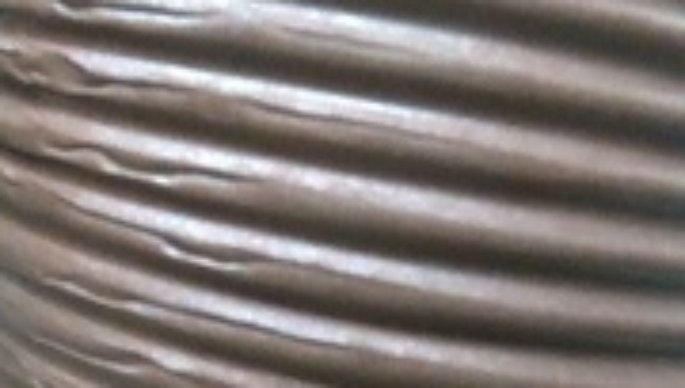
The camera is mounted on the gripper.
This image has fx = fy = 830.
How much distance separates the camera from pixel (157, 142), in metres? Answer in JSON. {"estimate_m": 0.049}
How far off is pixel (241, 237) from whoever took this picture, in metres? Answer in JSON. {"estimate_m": 0.049}
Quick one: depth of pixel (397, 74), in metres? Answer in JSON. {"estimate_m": 0.048}
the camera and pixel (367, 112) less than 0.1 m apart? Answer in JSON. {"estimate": true}
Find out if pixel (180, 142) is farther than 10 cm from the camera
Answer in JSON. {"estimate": false}
